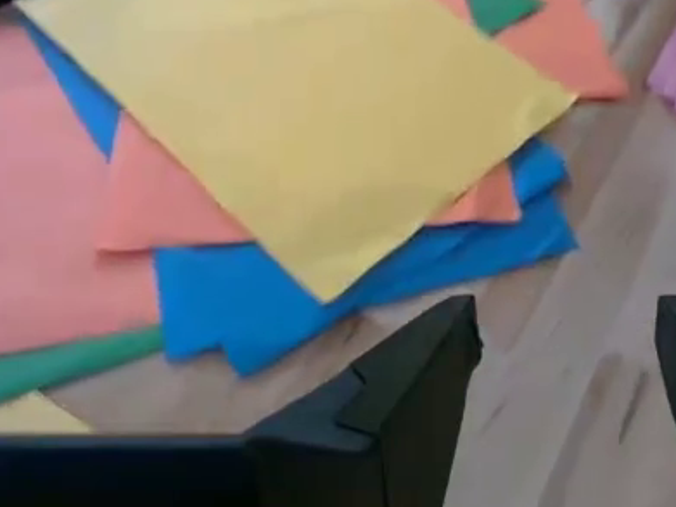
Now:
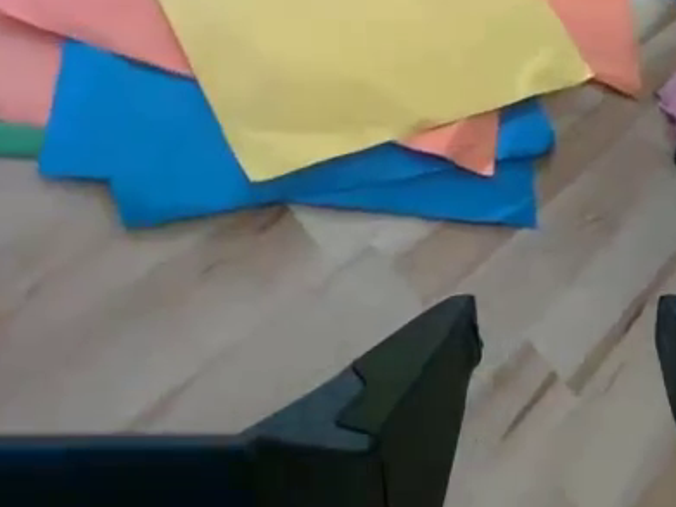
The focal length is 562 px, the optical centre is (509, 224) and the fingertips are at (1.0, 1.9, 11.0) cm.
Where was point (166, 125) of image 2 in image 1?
[245, 285]
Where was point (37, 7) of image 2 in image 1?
[126, 235]
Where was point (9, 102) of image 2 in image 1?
[130, 315]
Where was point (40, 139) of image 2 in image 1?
[160, 333]
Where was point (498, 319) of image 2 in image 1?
[575, 341]
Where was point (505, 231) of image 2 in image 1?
[551, 261]
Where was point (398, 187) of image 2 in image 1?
[445, 261]
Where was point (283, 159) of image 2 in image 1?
[343, 276]
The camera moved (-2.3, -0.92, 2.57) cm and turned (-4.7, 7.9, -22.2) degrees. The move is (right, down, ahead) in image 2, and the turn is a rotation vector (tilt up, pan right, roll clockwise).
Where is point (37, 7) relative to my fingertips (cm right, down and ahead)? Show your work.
In image 1: (126, 235)
Lens distortion: small
Without the rotation = (126, 235) rotated by (4.7, -7.9, 22.2) degrees = (33, 8)
Disparity in x = 33 - 37 = -4 px, too small to triangulate
Depth by eye ~ 23.5 cm
Right of the camera ~ -20.0 cm
Down from the camera ~ -9.2 cm
From the fingertips = (right, down, depth) - fingertips = (-20.0, -9.2, 23.5) - (1.0, 1.9, 11.0) = (-21.0, -11.1, 12.5) cm
Between the fingers? no
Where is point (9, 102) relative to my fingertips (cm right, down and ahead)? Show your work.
In image 1: (130, 315)
Lens distortion: small
Without the rotation = (130, 315) rotated by (4.7, -7.9, 22.2) degrees = (8, 94)
Disparity in y = 94 - 102 = -8 px, too small to triangulate
Depth by eye ~ 22.0 cm
Right of the camera ~ -19.9 cm
Down from the camera ~ -4.8 cm
From the fingertips = (right, down, depth) - fingertips = (-19.9, -4.8, 22.0) - (1.0, 1.9, 11.0) = (-20.9, -6.7, 11.0) cm
Between the fingers? no
